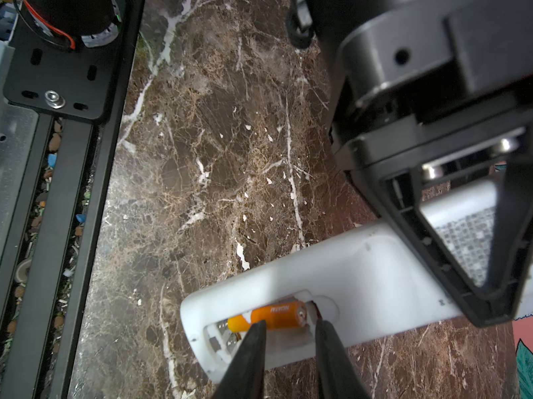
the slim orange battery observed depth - 106 mm.
